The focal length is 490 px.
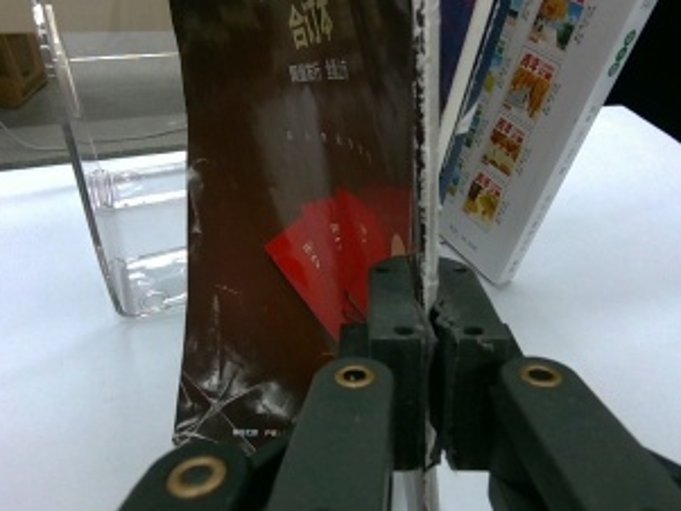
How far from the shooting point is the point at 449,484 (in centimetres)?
22.2

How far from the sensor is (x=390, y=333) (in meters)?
0.079

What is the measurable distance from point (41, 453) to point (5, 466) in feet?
0.043

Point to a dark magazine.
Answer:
(292, 195)

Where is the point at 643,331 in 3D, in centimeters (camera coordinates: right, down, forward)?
(19.5, 4.9, 30.0)

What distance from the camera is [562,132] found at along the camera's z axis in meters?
0.244

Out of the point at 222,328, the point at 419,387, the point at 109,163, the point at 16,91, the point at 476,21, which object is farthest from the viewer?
the point at 16,91

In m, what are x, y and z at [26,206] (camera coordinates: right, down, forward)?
(-0.205, -0.032, 0.336)

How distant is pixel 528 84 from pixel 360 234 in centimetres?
15.4

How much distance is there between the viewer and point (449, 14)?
187 mm

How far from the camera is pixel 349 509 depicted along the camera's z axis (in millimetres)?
48

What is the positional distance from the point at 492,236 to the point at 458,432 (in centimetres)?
24.2

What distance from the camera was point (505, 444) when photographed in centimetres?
7.3

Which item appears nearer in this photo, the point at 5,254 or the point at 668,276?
the point at 5,254

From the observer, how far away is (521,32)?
0.813 feet

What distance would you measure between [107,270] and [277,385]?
0.350 feet

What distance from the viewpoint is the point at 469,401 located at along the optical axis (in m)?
0.079

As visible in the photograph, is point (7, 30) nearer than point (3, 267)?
No
